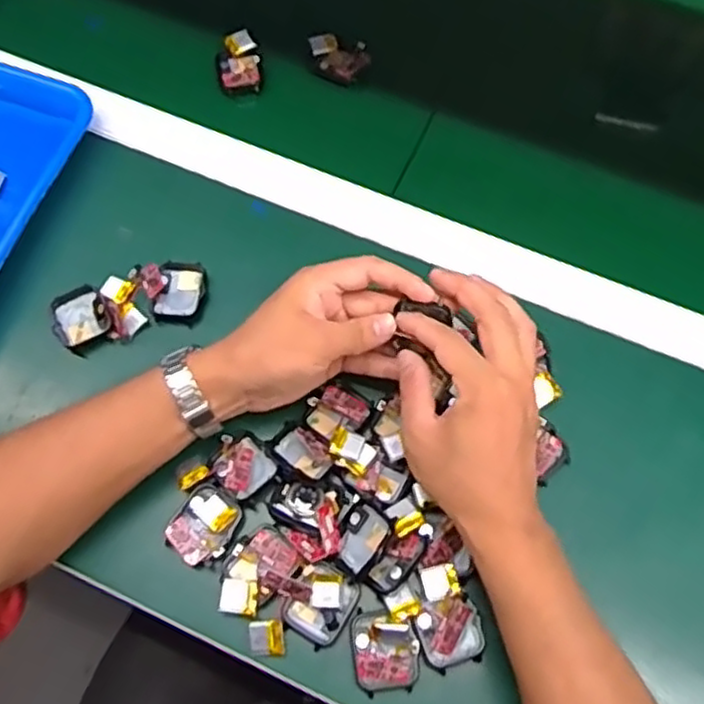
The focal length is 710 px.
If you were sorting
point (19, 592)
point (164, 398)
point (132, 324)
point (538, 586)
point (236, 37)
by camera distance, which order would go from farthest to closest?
point (19, 592), point (236, 37), point (132, 324), point (164, 398), point (538, 586)

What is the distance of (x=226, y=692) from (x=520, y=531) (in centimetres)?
36.0

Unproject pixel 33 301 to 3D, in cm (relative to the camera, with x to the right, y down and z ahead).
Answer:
(-23.0, -3.7, 51.2)

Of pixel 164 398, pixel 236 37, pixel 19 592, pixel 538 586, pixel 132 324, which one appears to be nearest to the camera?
pixel 538 586

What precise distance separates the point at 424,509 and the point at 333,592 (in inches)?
3.01

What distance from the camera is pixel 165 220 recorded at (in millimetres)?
535

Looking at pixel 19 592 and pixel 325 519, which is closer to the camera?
pixel 325 519

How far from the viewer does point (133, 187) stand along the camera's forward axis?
0.53 metres

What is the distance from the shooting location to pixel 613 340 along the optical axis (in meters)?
0.50

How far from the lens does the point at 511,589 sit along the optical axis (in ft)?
1.24

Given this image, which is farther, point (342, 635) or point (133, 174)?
point (133, 174)

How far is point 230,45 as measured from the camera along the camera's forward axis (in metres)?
0.59

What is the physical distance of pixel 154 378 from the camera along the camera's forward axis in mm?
424

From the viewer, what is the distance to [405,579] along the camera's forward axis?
426 millimetres

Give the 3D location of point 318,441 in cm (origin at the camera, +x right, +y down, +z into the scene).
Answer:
(-2.2, 5.8, 46.2)

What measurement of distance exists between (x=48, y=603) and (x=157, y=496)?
79.2cm

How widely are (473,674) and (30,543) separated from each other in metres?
0.27

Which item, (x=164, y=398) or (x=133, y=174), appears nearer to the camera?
(x=164, y=398)

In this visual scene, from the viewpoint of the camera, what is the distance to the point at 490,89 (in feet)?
3.46

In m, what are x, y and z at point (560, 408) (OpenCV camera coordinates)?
(0.143, 0.039, 0.485)

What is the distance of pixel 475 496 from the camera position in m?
0.38

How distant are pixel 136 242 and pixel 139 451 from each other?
18.0 cm

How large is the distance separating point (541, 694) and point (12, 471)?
1.021ft
